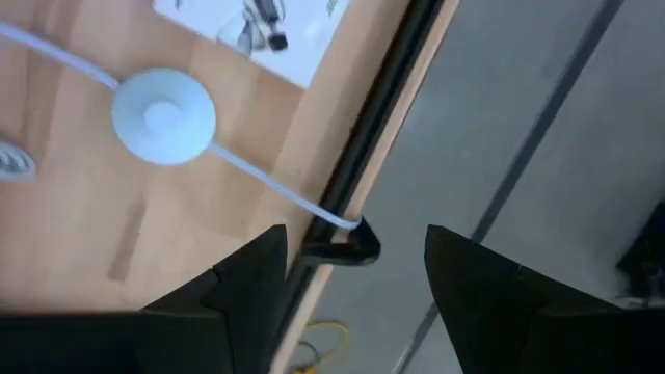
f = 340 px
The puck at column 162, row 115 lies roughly 187 mm from the fingertips.
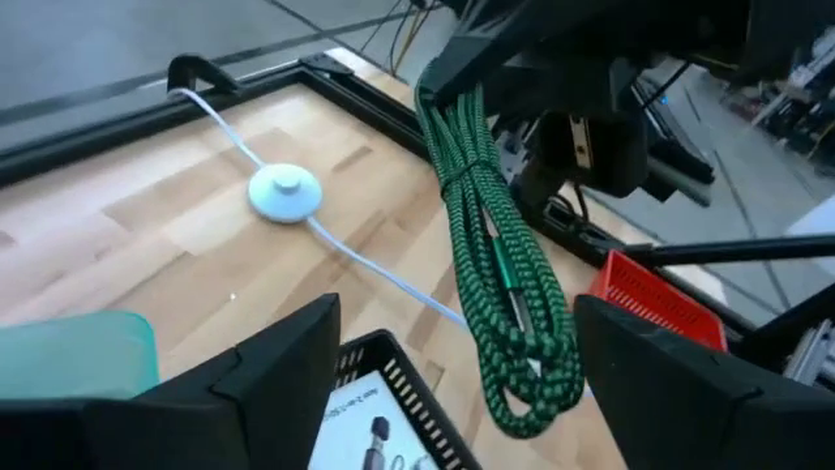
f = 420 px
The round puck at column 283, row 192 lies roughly 330 mm from the fingertips.
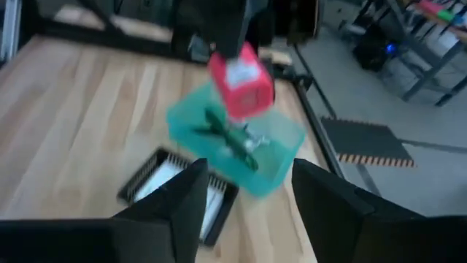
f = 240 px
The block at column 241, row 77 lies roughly 65 mm from the fingertips.
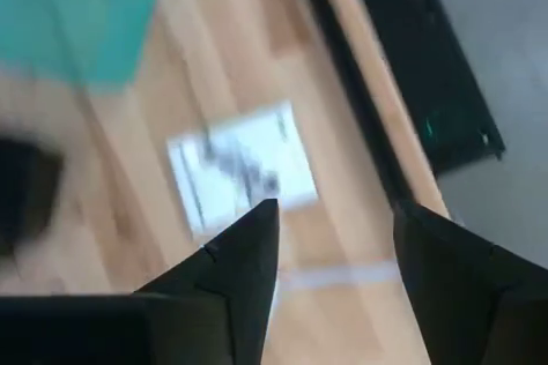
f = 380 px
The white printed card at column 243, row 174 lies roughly 227 mm from the fingertips.
